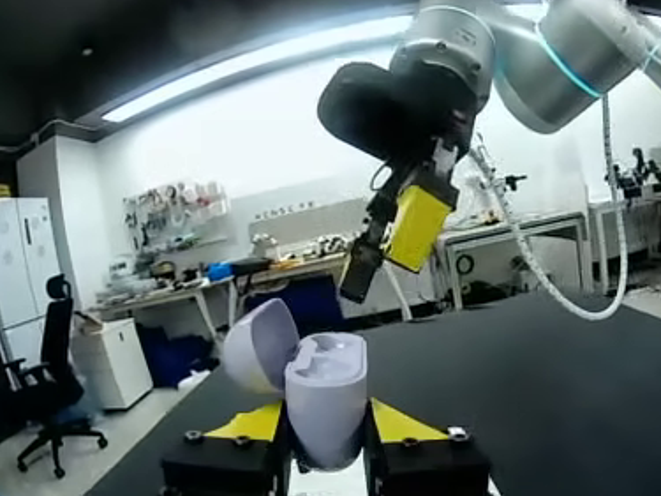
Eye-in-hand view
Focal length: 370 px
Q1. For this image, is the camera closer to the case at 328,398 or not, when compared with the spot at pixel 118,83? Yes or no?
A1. yes

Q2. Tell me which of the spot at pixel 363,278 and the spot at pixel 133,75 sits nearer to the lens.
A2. the spot at pixel 363,278

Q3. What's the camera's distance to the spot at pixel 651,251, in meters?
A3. 2.64 metres

